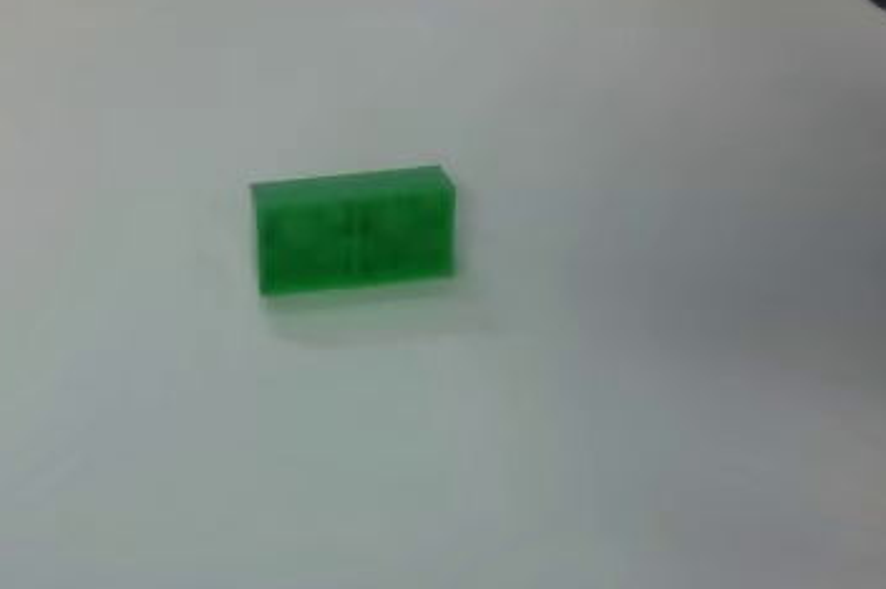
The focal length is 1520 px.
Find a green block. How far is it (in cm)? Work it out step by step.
Location: (366, 230)
Edge pixels: (257, 241), (453, 220)
Span in pixels = √((453 - 257)² + (241 - 220)²) = 197 px
Actual span ≈ 3.1 cm
Distance = focal length · actual span / span in pixels = 1520 · 3.1 / 197 = 23.9 cm
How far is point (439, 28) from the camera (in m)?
0.26
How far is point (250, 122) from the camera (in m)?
0.26
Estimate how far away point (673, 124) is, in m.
0.26
